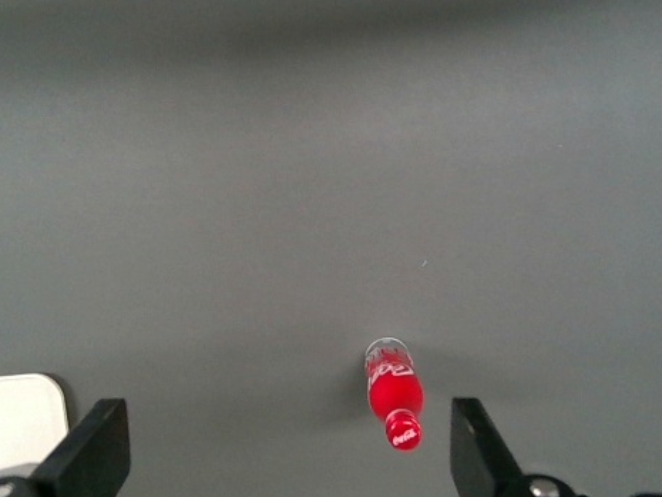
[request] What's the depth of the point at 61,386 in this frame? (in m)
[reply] 0.663 metres
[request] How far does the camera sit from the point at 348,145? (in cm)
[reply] 61.6 centimetres
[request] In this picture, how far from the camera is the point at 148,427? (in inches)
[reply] 26.4 inches
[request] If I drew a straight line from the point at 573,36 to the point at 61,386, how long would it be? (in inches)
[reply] 27.2 inches
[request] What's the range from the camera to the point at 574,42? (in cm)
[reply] 59.6 centimetres
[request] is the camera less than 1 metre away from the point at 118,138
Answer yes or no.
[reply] yes
